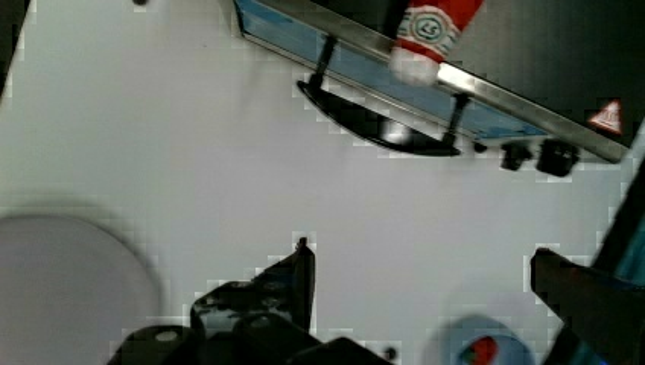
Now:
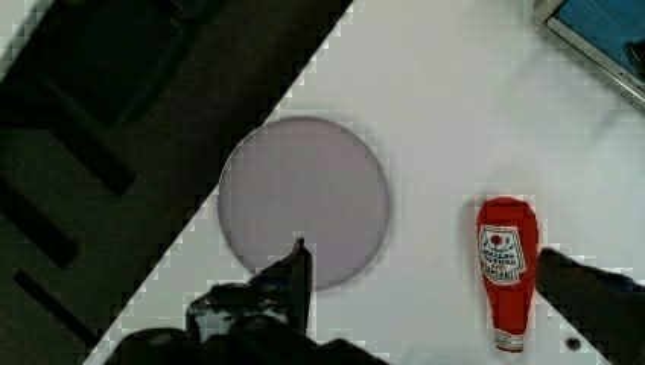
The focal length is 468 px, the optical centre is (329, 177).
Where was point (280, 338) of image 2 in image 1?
on the gripper
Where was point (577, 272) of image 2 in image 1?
on the gripper
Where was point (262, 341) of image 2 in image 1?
on the gripper
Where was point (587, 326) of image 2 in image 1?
on the gripper
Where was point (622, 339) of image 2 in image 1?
on the gripper
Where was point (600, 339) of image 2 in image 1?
on the gripper
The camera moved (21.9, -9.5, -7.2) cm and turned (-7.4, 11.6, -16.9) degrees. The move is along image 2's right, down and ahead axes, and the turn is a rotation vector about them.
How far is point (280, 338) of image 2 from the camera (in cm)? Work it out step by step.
In image 1: it moves with the camera, so can't triangulate
Depth ≈ 9.7 cm
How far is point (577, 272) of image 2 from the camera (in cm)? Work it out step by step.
In image 1: it moves with the camera, so can't triangulate
Depth ≈ 14.5 cm
